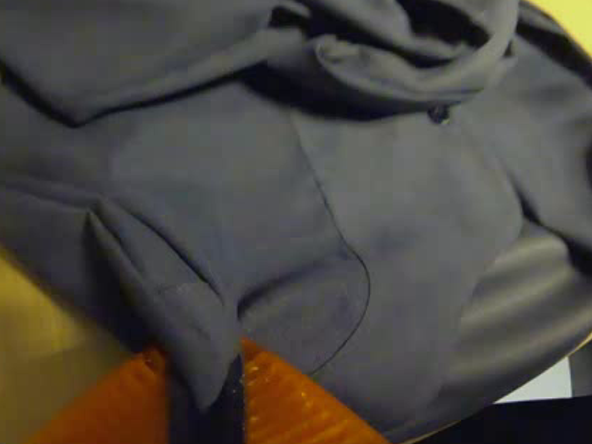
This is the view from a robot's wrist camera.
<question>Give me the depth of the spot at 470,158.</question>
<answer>Maybe 0.241 meters.</answer>
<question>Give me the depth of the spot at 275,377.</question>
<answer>Maybe 0.124 meters.</answer>
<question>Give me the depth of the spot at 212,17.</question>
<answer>Maybe 0.211 meters.</answer>
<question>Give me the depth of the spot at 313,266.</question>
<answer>Maybe 0.187 meters.</answer>
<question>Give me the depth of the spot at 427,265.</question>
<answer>Maybe 0.202 meters.</answer>
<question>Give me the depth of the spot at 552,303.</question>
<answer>Maybe 0.208 meters.</answer>
